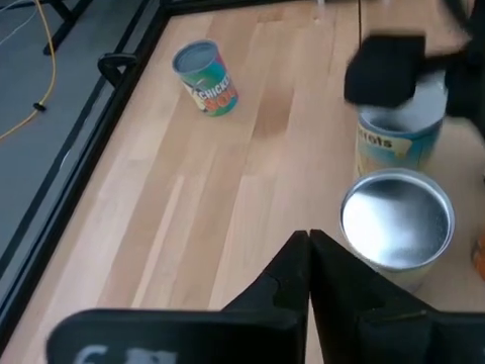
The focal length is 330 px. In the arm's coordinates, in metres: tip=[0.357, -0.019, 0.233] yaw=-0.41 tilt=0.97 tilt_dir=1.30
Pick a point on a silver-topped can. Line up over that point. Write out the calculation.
Silver-topped can: pixel (397, 219)
Spot straight below the gripper: (339, 351)
Gap right in the image ≈ 0.049 m
Gap up in the image ≈ 0.053 m
Image right, in the arm's axes = (cos(yaw), sin(yaw)) = (cos(-0.41), sin(-0.41)) = (0.917, -0.399)
Image up, in the arm's axes = (-sin(yaw), cos(yaw)) = (0.399, 0.917)
Move = gap right · image right + gap up · image up = 0.049 · (0.917, -0.399) + 0.053 · (0.399, 0.917) = (0.066, 0.029) m
New position = tip + move = (0.357, -0.019) + (0.066, 0.029) = (0.423, 0.010) m
Length of the move = √(0.066² + 0.029²) = 0.072 m
Lined up to begin with (within 0.02 m)? 0.072 ≥ 0.02, so no
